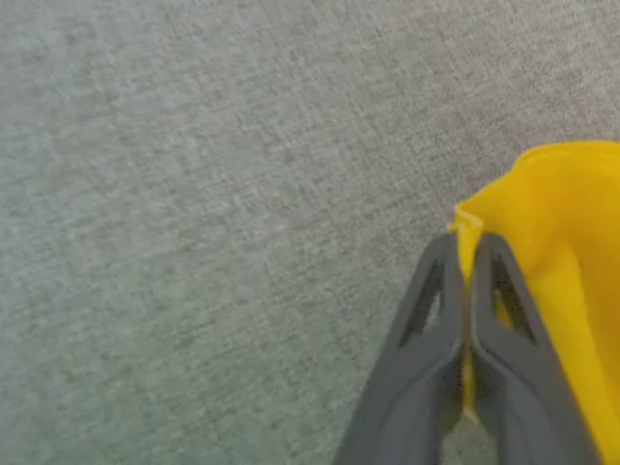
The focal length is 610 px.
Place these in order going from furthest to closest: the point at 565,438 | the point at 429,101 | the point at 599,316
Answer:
the point at 429,101 > the point at 599,316 > the point at 565,438

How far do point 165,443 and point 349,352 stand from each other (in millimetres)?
33

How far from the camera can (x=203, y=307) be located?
4.77 inches

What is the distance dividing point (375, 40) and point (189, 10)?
0.039 m

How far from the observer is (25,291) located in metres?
0.122

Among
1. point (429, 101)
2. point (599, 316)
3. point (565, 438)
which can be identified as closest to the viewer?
point (565, 438)

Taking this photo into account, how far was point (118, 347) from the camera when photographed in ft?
0.393

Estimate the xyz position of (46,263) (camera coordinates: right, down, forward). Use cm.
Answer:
(-4.4, 0.5, 12.4)

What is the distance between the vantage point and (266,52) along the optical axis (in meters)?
0.134

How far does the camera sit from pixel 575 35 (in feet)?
0.451

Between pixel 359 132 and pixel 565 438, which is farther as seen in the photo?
pixel 359 132

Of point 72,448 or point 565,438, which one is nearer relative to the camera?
point 565,438

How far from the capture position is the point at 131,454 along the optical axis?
11.6 cm

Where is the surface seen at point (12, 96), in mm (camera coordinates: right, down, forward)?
(-54, -26, 131)

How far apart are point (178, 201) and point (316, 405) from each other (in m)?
0.046

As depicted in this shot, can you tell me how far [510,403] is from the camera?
0.069m

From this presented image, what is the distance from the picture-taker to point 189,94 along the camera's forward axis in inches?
5.19

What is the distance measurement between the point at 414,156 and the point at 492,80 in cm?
2.7

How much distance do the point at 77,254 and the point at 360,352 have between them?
0.173 feet

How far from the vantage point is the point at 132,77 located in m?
0.132

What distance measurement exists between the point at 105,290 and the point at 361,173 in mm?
50

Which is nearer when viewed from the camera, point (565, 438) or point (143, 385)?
point (565, 438)

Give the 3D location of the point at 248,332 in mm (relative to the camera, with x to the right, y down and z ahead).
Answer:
(-10, 18, 120)
